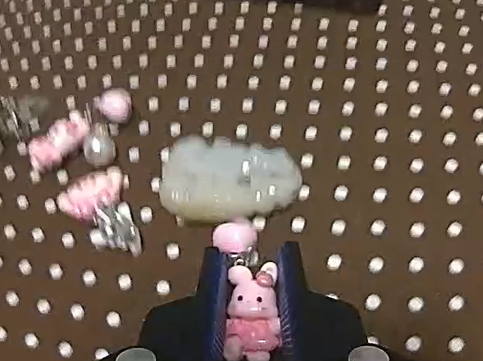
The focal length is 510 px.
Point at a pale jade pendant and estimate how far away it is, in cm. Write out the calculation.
Position in the image: (229, 177)
Edge pixels: (160, 178), (301, 187)
Size in the image = √((301 - 160)² + (187 - 178)²) = 141 px
Physical size ≈ 4.4 cm
Distance = focal length · physical size / size in the image = 510 · 4.4 / 141 = 15.9 cm
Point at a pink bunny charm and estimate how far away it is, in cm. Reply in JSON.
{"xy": [249, 312], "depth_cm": 11.6}
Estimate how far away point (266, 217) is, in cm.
15.3
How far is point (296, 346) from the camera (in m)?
0.08
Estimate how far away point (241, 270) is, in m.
0.12
